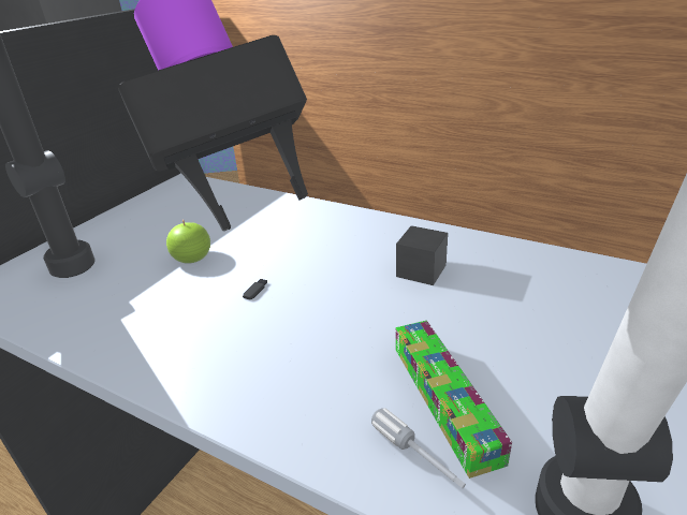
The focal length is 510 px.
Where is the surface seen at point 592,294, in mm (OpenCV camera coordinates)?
(346, 52, 713)

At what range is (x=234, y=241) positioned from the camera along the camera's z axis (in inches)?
35.20

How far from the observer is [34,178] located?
739 mm

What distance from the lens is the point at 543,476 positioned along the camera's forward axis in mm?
444

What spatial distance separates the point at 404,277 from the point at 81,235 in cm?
60.7

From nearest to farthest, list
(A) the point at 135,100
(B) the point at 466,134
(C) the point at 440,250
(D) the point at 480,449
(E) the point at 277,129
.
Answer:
(A) the point at 135,100 → (E) the point at 277,129 → (D) the point at 480,449 → (C) the point at 440,250 → (B) the point at 466,134

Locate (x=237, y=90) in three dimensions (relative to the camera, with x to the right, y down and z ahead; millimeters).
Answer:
(-84, -132, 406)

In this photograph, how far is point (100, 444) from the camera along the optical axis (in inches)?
45.15

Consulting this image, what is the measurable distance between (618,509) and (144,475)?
119.3 centimetres

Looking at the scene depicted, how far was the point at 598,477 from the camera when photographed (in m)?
0.38

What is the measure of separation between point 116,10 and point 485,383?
5.641 feet

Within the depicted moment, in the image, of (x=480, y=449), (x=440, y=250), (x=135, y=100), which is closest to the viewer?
(x=135, y=100)

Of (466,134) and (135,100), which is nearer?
(135,100)

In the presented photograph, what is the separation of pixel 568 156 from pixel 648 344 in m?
0.73

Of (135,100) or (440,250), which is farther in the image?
(440,250)

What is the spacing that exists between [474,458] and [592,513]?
0.329ft

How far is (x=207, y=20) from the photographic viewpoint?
40.5 centimetres

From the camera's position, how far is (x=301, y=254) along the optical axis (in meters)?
0.84

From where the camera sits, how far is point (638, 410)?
332 millimetres

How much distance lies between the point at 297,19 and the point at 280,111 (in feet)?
2.50

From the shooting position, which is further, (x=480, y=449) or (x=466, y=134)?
(x=466, y=134)

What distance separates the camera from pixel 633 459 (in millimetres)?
366

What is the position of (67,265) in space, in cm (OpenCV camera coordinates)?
(-43.7, 1.3, 81.0)
